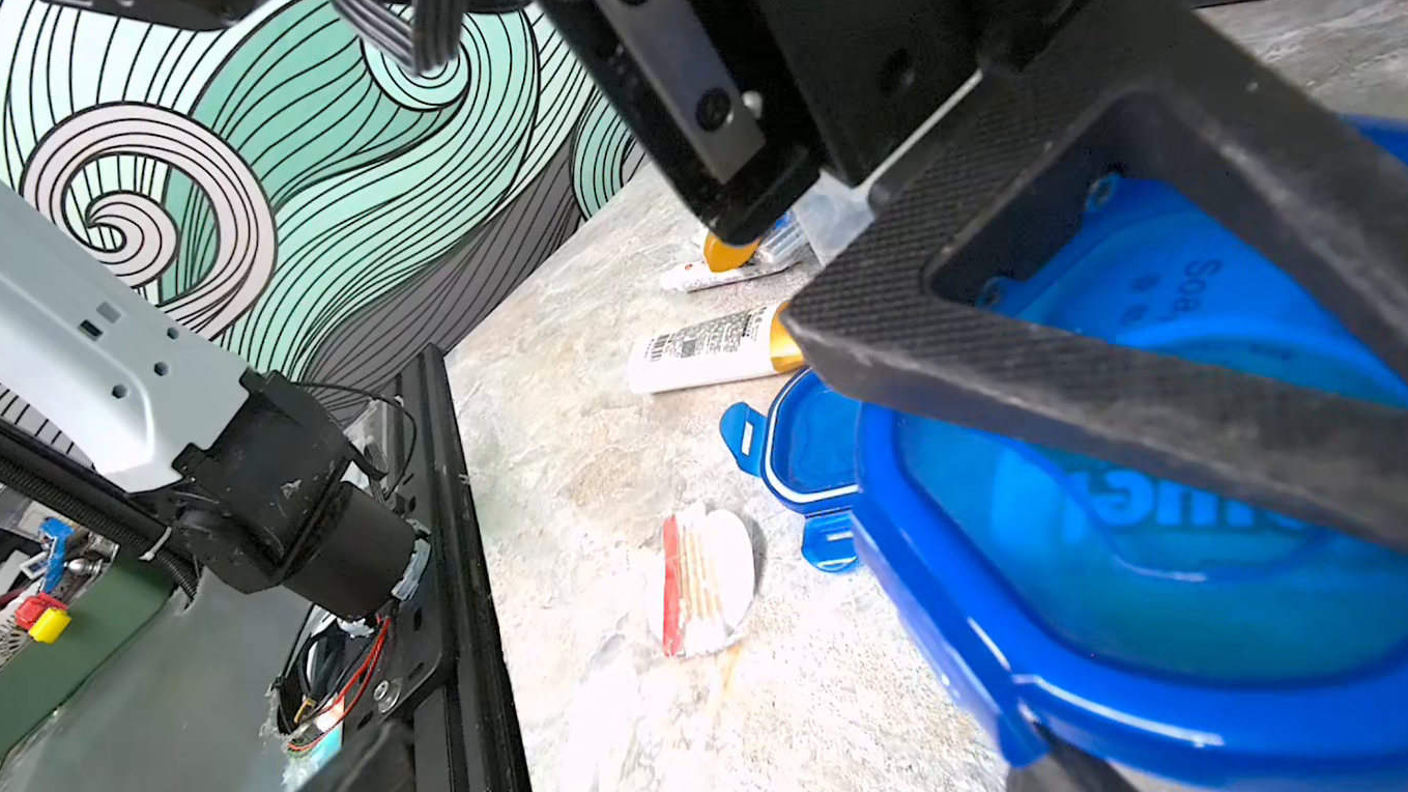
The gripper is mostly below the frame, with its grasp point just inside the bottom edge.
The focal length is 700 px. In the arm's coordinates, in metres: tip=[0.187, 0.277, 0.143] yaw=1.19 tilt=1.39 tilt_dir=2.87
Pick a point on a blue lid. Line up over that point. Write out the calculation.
Blue lid: at (1218, 643)
Where the gripper would land: below the image
Gap right in the image ≈ 0.064 m
Gap up in the image ≈ 0.001 m
Image right, in the arm's axes = (cos(yaw), sin(yaw)) = (cos(1.19), sin(1.19)) = (0.372, 0.928)
Image up, in the arm's axes = (-sin(yaw), cos(yaw)) = (-0.928, 0.372)
Move = gap right × image right + gap up × image up = 0.064 × (0.372, 0.928) + 0.001 × (-0.928, 0.372) = (0.023, 0.060) m
New position = tip + move = (0.187, 0.277) + (0.023, 0.060) = (0.210, 0.337) m
Distance to move = √(0.023² + 0.060²) = 0.064 m
Already lined up (within 0.02 m)? 0.064 ≥ 0.02, so no
